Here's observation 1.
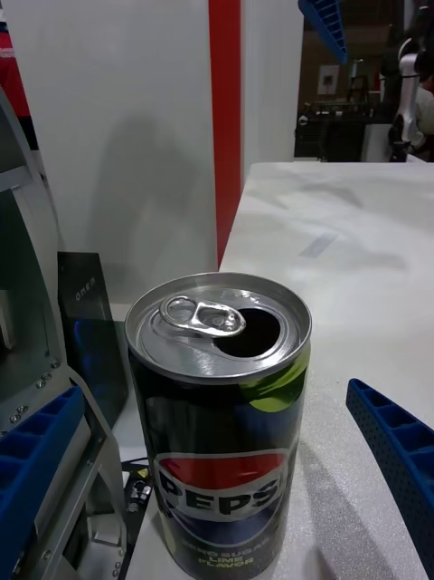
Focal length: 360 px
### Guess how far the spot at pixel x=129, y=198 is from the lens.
Roughly 101 centimeters.

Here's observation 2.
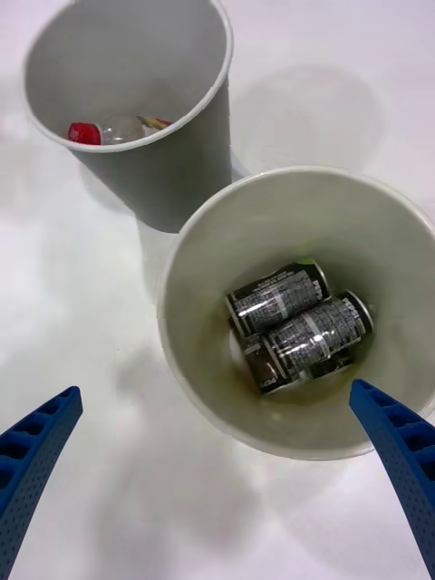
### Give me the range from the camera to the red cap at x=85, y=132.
Close to 38 centimeters.

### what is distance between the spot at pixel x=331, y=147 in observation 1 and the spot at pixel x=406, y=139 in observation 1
approx 48 centimeters

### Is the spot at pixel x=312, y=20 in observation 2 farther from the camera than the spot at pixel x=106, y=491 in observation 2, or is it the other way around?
The spot at pixel x=312, y=20 in observation 2 is more distant.

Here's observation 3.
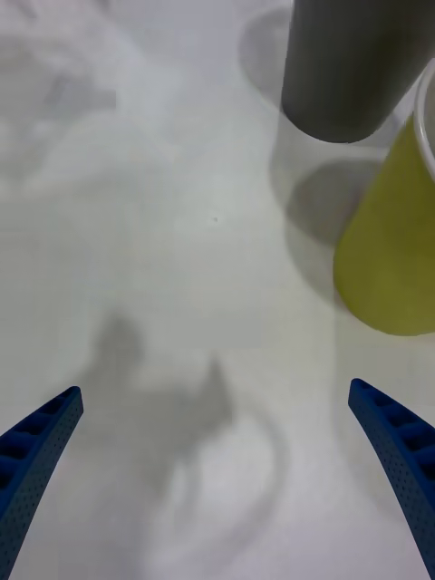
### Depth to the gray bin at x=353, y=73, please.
I'd say 39 centimeters.

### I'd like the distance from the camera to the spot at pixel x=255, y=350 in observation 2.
About 37 centimeters.

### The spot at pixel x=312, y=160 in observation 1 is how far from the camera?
268 centimeters or so.

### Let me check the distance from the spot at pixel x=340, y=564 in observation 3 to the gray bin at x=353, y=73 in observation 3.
Roughly 50 centimeters.

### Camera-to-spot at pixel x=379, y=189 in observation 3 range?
29 centimeters or so.

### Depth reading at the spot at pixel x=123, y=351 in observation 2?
I'd estimate 49 centimeters.

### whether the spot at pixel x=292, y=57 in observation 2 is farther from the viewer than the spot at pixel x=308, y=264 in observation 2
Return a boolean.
True

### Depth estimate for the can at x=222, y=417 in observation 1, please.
Roughly 8 centimeters from the viewpoint.

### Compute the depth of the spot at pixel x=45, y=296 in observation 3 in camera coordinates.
40 centimeters.

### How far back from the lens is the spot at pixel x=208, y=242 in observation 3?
Roughly 44 centimeters from the viewpoint.

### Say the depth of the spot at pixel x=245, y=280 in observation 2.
I'd estimate 41 centimeters.

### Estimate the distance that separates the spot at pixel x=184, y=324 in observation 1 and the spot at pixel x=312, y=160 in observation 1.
~288 centimeters

